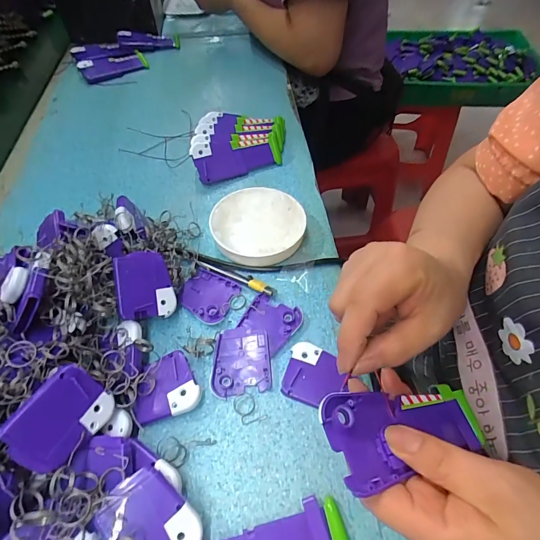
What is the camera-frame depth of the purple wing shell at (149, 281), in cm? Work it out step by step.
Opposite edges: (142, 251), (142, 318)
True size across the view: about 6.4 cm
Size in pixels = 318 - 251 = 67 px
Focal length: about 340 px
Depth = focal length * true size / size in pixels = 340 * 6.4 / 67 = 32.5 cm
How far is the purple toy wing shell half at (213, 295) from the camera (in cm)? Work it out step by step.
Opposite edges: (185, 282), (229, 309)
True size across the view: about 5.4 cm
Size in pixels = sqrt((229 - 185)^2 + (309 - 282)^2) = 52 px
Depth = focal length * true size / size in pixels = 340 * 5.4 / 52 = 35.3 cm
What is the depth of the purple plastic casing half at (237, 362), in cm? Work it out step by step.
Opposite edges: (240, 327), (240, 395)
True size across the view: about 6.3 cm
Size in pixels = 395 - 327 = 68 px
Depth = focal length * true size / size in pixels = 340 * 6.3 / 68 = 31.5 cm
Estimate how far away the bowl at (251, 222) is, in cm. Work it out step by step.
Opposite edges: (209, 226), (306, 226)
True size across the view: about 11.3 cm
Size in pixels = 306 - 209 = 97 px
Depth = focal length * true size / size in pixels = 340 * 11.3 / 97 = 39.6 cm
